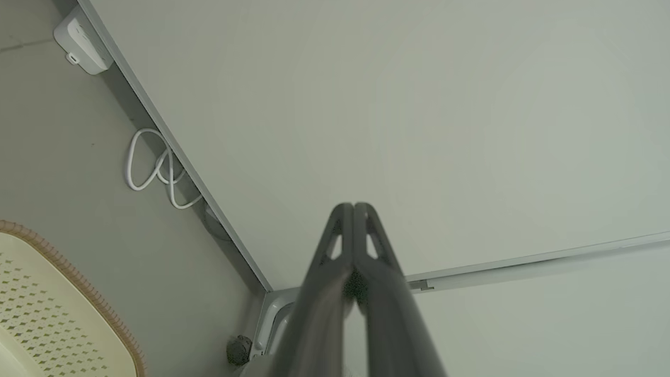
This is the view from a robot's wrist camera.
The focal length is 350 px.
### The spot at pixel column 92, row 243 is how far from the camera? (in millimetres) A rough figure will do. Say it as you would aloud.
Five hundred ninety millimetres.

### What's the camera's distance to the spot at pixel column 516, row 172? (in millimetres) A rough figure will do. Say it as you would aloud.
Six hundred eighty millimetres.

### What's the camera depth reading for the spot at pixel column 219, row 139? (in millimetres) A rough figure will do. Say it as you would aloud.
Seven hundred nine millimetres.

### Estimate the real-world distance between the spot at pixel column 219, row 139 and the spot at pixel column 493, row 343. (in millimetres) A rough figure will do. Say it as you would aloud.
Nine hundred fifty millimetres.

